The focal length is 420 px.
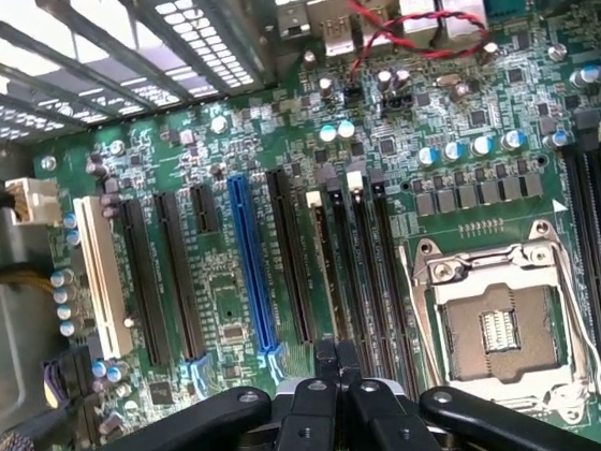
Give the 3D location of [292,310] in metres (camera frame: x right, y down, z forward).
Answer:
(-0.004, 0.043, 0.211)

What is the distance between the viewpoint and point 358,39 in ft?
0.670

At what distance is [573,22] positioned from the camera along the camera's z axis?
202 millimetres

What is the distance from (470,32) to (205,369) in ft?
0.680

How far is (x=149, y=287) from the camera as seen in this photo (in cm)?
22.5

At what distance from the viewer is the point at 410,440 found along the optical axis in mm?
81

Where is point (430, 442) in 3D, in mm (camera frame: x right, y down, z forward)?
(25, 42, 80)

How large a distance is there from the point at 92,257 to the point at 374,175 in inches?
5.86

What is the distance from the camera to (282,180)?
21.0 centimetres

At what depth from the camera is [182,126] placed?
0.226 metres

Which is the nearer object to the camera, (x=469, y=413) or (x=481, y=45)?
(x=469, y=413)

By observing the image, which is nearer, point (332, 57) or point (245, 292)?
point (332, 57)

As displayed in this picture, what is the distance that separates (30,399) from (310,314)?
150 mm

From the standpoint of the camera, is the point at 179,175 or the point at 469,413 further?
the point at 179,175

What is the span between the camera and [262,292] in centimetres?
21.2

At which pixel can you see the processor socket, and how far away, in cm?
(496, 330), 20.7 cm

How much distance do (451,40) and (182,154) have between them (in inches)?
5.58

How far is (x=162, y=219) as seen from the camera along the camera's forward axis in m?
0.217
